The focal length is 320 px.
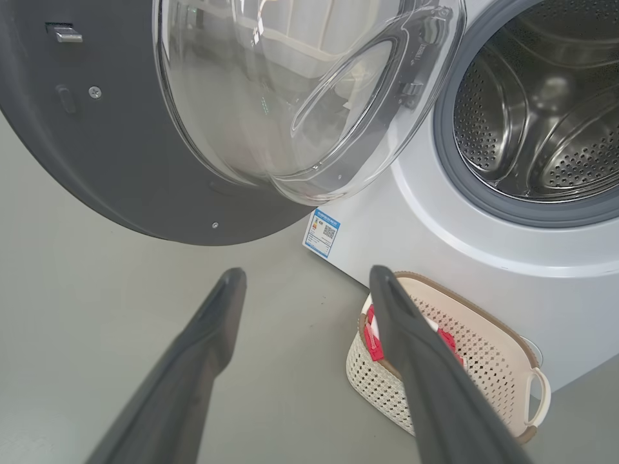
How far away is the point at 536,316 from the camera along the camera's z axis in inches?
21.57

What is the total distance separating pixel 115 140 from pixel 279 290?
53.6 cm

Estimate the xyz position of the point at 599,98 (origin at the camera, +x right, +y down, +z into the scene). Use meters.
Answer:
(0.586, -0.269, 0.602)

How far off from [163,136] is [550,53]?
2.484ft

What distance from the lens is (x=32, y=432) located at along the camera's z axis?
0.422 m

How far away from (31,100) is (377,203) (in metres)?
0.542

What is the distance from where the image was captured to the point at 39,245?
639mm

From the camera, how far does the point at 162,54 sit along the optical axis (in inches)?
7.54

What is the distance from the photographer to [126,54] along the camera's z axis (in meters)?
0.178

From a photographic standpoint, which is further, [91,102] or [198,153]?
[198,153]

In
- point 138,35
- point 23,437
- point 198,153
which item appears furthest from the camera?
point 23,437

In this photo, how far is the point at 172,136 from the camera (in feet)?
0.776

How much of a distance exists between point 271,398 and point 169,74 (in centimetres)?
50.4

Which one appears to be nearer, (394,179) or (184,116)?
(184,116)

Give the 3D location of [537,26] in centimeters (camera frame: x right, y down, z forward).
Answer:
(44.5, -40.1, 58.0)

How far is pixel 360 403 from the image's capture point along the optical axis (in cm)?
55.4

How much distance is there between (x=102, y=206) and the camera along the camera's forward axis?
23.0 centimetres

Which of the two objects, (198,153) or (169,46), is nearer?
(169,46)

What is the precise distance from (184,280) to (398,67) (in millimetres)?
562

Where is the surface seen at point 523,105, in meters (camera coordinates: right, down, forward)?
(0.481, -0.285, 0.685)

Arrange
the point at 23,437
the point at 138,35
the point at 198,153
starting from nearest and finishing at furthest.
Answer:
the point at 138,35, the point at 198,153, the point at 23,437

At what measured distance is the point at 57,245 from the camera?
0.649m

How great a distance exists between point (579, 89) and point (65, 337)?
1.080 meters
